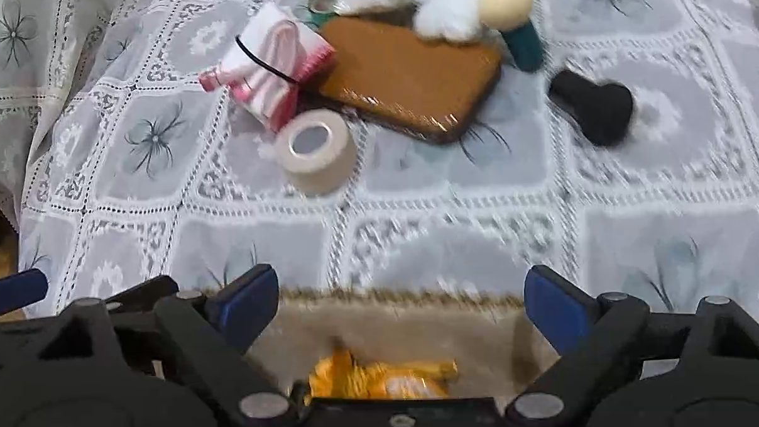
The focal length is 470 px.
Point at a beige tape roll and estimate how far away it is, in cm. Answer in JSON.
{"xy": [318, 151], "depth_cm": 27.3}
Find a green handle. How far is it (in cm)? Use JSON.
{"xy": [524, 46], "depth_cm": 29.4}
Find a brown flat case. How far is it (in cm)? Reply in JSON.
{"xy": [412, 79], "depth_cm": 29.6}
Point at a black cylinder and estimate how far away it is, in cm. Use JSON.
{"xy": [597, 104], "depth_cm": 24.8}
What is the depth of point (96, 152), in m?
0.351
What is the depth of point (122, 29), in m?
0.468
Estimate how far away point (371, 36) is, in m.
0.332
